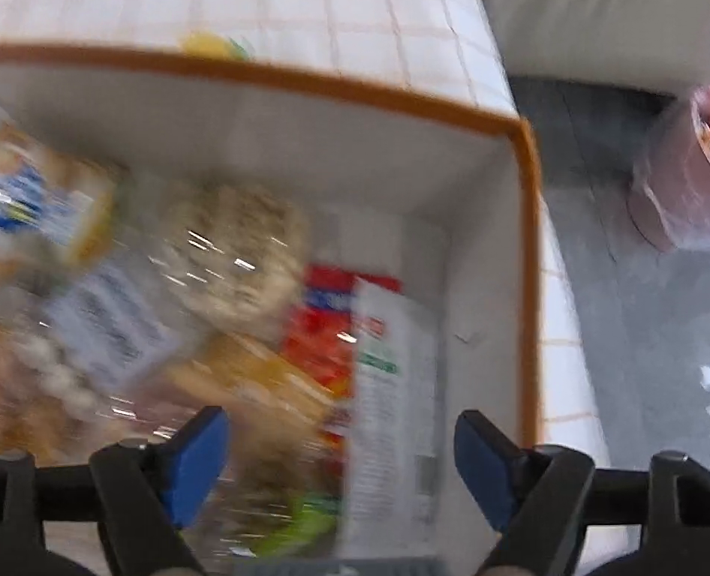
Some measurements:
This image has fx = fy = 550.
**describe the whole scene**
An open box full of packaged snacks sits on a white cloth with a checked line pattern, and a gripper with blue pads reaches in from the bottom. To the right there's a grey floor with a pink container on it. The image has noticeable motion blur.

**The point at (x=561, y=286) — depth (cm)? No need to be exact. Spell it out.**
thirty-five centimetres

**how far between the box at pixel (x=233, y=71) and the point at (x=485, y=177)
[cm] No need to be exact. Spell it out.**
thirteen centimetres

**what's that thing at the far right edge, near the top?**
It's a pink bin with a clear plastic liner.

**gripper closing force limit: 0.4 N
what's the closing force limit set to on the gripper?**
The gripper's closing force limit is 0.4 N.

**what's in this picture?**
A blurry wrist-camera view looking down into a white box with an orange-brown rim, holding assorted packaged food, with two gripper fingers in the foreground.

